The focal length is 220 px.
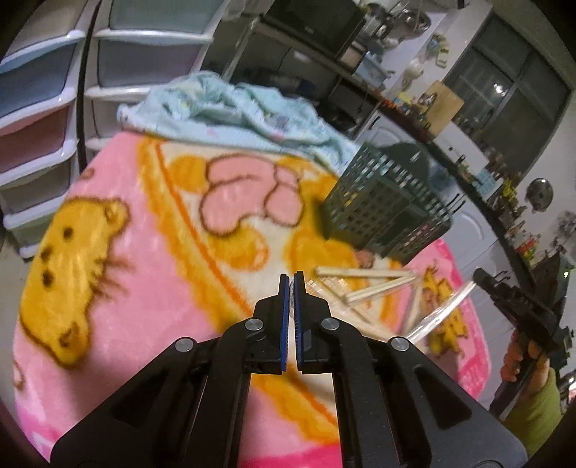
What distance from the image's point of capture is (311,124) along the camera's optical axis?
0.421m

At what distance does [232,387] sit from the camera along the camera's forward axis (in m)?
0.049

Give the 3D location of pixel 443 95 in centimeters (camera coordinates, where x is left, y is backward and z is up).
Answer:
(-134.2, -129.5, 115.4)

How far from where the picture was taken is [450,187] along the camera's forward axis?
3.766 feet

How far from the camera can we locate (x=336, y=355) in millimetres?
66

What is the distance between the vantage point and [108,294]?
12.2 centimetres

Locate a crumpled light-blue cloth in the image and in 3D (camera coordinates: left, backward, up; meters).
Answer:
(244, 107), at (0.076, -0.347, 0.215)

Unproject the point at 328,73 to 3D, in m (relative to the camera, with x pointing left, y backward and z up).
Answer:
(-0.283, -1.253, 1.083)

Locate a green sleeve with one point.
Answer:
[532, 400]

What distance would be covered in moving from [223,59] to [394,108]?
3.659 feet

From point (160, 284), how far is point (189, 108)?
0.295 metres

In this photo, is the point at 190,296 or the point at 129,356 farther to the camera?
the point at 190,296

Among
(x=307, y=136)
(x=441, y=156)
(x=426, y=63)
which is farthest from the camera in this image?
(x=426, y=63)

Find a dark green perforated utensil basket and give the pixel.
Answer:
(385,205)

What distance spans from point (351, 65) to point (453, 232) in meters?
1.221

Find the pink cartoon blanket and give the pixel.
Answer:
(143, 288)

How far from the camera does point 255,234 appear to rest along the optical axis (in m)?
0.233

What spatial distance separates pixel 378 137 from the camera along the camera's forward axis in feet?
4.501

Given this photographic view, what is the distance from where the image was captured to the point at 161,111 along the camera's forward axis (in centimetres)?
27.0

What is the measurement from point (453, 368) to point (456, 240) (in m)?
1.325

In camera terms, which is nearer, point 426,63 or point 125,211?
point 125,211
